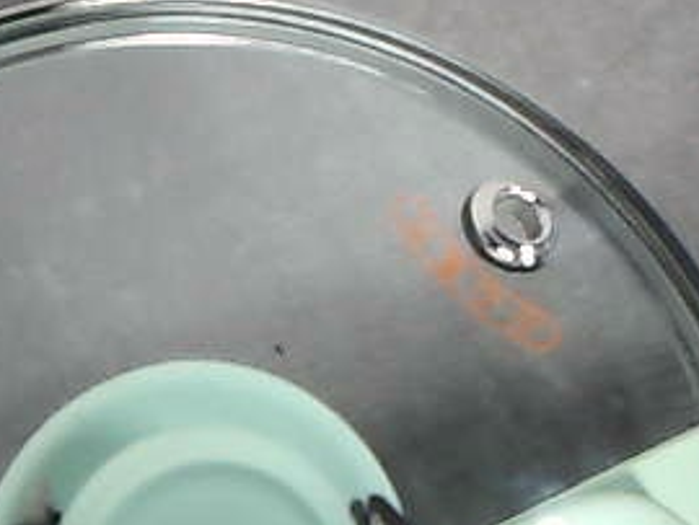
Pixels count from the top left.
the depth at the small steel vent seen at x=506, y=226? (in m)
It's 0.170 m away.
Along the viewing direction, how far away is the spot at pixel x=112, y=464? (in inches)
Its depth is about 4.2 in.
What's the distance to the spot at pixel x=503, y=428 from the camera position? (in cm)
Its depth is about 41.0 cm.
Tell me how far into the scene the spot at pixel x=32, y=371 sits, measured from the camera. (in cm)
It's roughly 39.9 cm from the lens.
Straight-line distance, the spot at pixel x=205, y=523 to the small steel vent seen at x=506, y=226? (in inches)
My estimate is 3.1 in.
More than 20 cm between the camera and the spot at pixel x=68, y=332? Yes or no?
yes
